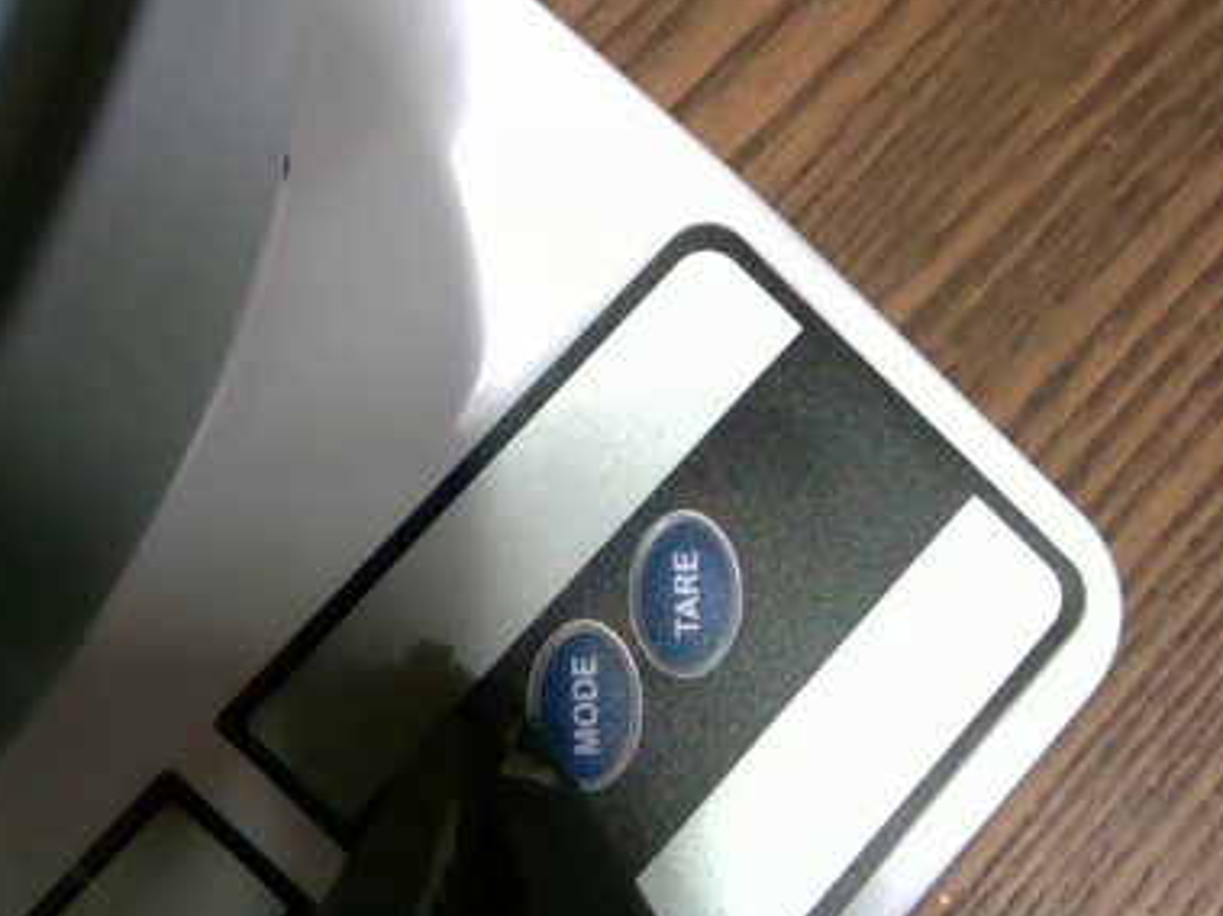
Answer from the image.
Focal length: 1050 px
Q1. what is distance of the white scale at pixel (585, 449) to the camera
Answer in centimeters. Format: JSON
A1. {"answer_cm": 10.1}

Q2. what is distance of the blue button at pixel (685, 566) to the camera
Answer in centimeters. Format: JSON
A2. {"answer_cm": 10.1}

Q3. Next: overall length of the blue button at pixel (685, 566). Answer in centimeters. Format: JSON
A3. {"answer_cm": 1.6}

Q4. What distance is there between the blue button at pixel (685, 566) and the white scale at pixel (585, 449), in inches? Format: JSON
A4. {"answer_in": 0.6}

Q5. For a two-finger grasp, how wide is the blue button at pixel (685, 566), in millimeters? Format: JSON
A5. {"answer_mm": 11}

